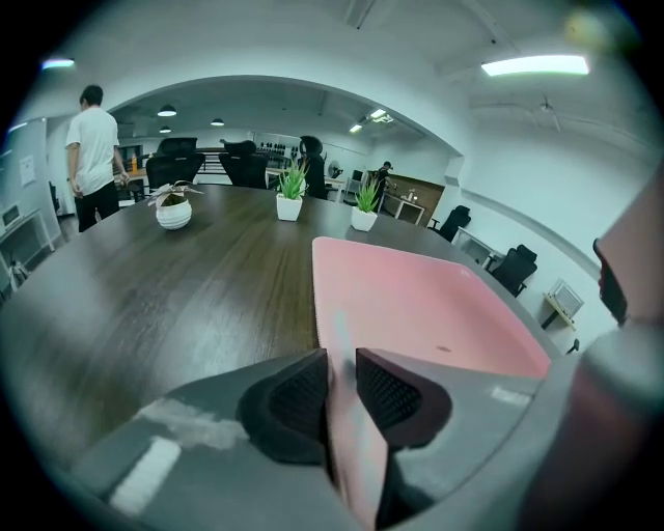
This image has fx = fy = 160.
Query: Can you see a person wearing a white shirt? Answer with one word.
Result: Yes
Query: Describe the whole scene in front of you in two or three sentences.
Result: A dark wooden table with a pink mat and three small potted plants fills the foreground, with the gripper's jaws at the bottom of the view. Behind it is an open office with black chairs, desks and ceiling lights. Two people are standing in the room, one in a white shirt on the left and one in dark clothes further back.
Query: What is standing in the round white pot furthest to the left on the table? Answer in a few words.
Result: A small potted plant.
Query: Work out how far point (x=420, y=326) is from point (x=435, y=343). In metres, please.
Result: 0.024 m.
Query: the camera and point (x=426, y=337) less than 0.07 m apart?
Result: No.
